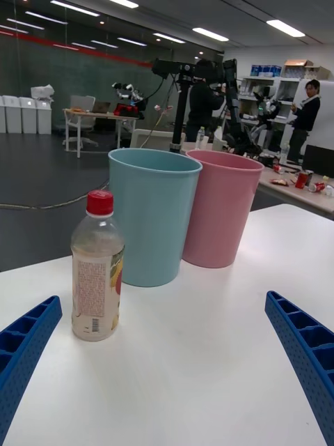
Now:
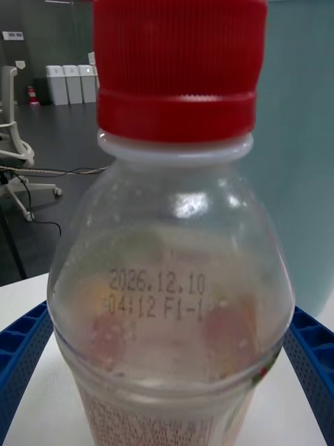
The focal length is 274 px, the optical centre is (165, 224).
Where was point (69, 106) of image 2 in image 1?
[7, 135]
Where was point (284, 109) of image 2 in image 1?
[139, 196]
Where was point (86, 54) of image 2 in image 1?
[29, 87]
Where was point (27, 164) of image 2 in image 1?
out of view
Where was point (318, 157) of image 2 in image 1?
[152, 212]
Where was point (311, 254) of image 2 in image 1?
[157, 247]
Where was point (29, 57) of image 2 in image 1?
out of view
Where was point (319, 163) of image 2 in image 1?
[152, 214]
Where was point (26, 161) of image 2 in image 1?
out of view
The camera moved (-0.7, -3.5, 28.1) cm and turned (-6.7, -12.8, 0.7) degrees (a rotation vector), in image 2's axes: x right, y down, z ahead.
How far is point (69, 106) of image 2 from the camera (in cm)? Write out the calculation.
In image 1: (7, 135)
Lens distortion: small
With the camera's turn undone = (7, 135) rotated by (6.7, 12.8, -0.7) degrees = (74, 110)
Shift in x = 74 - 69 = 5 px, too small to triangulate
Depth by eye ≈ 552.0 cm
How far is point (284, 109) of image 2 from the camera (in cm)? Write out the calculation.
In image 1: (139, 196)
Lens distortion: small
With the camera's turn undone = (139, 196) rotated by (6.7, 12.8, -0.7) degrees = (200, 163)
Shift in x = 200 - 284 = -84 px
Pixels from centre = 200 - 165 = 35 px
Depth = (focal length · move right - pixels from centre · move ahead) / shift = (274 · (-0.7) - 35 · 28.1) / (-84) = (-191.8 - 983.5) / (-84) = -1175.3 / (-84) = 14.0 cm
